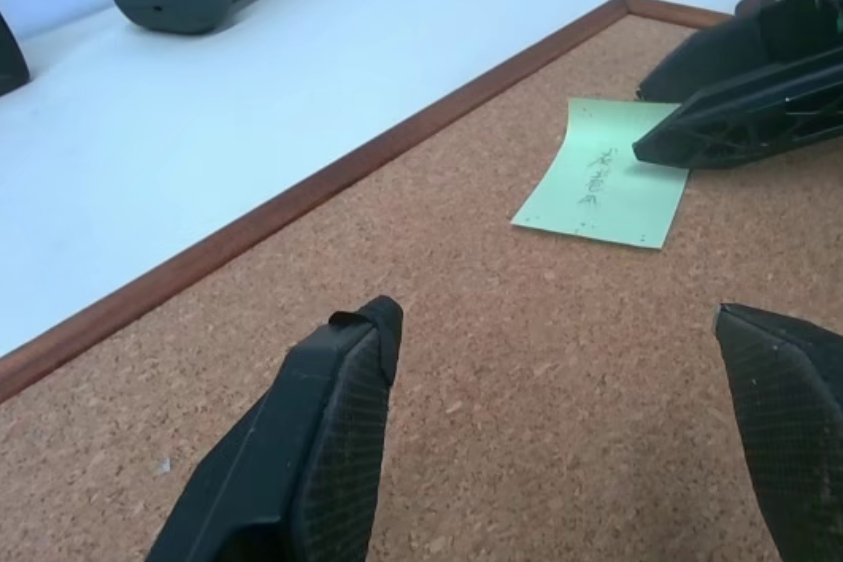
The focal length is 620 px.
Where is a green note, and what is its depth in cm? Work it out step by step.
Location: (596, 194)
Endpoints: (556, 158), (684, 181)
Span in the image = √((684 - 556)² + (181 - 158)²) = 130 px
True span ≈ 4.9 cm
Depth = focal length · true span / span in the image = 620 · 4.9 / 130 = 23.4 cm
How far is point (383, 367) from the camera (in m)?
0.101
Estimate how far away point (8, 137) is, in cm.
34.7
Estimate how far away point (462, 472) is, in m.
0.149
